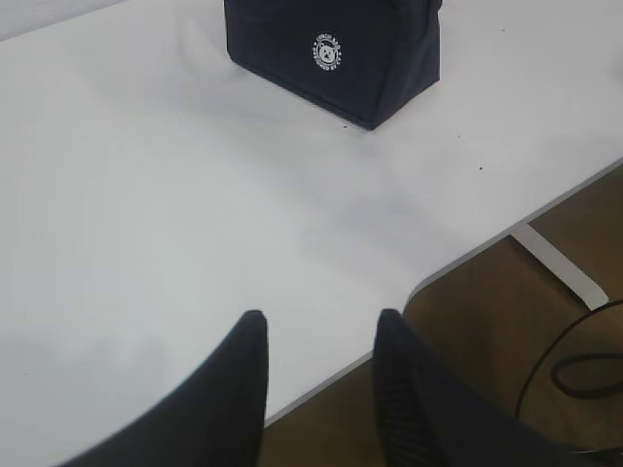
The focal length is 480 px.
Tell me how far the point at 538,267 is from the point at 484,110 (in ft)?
2.637

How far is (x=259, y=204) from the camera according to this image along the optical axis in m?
0.443

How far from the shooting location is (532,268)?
3.870 feet

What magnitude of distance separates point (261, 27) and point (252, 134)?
114mm

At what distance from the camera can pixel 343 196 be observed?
1.465ft

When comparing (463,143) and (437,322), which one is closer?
(463,143)

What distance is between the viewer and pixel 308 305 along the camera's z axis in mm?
380

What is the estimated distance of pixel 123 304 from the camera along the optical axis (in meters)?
0.386

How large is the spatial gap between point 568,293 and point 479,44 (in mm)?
795

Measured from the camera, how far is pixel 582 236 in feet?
4.076

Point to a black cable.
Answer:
[585,393]

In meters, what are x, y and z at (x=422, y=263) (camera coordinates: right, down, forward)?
(0.093, 0.038, 0.401)

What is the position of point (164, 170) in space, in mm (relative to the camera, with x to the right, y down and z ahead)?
(-144, -47, 472)

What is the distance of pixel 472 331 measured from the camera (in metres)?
1.094

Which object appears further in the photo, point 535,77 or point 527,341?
point 527,341

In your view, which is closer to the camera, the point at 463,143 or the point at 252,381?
the point at 252,381

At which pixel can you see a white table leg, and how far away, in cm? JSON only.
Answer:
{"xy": [561, 265], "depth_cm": 115.6}

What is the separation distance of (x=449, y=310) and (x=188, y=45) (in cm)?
82.9

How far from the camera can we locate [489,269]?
46.48 inches
